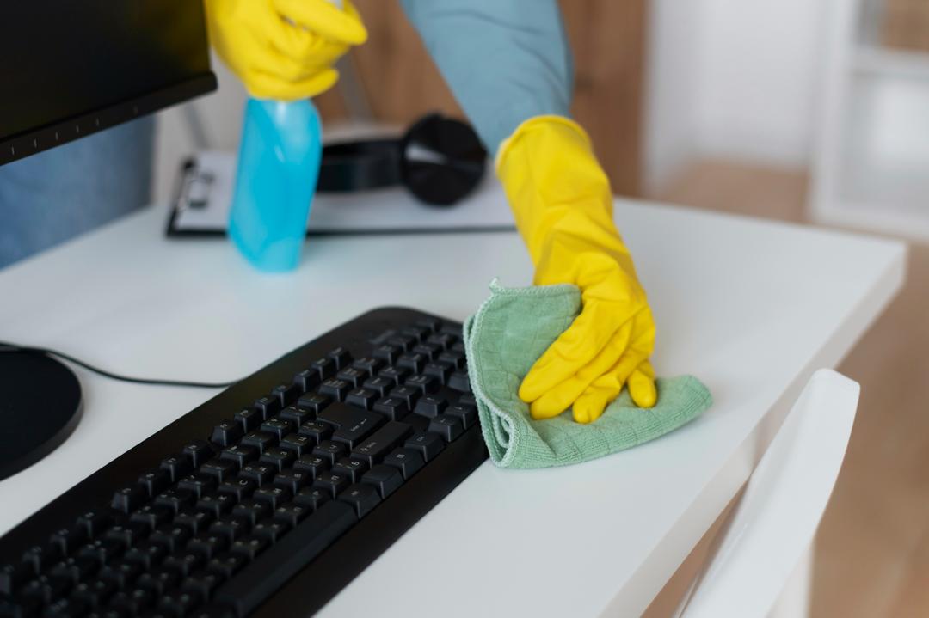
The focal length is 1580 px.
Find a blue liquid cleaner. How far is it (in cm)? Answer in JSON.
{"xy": [275, 182], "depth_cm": 134.3}
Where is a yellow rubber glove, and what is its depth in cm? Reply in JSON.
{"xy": [583, 260], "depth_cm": 117.1}
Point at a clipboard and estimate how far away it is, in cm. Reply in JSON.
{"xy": [334, 209], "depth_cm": 151.5}
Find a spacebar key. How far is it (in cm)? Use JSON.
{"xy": [286, 558], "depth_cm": 96.9}
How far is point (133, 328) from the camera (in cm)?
127.6
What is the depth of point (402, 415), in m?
1.100
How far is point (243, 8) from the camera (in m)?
1.276
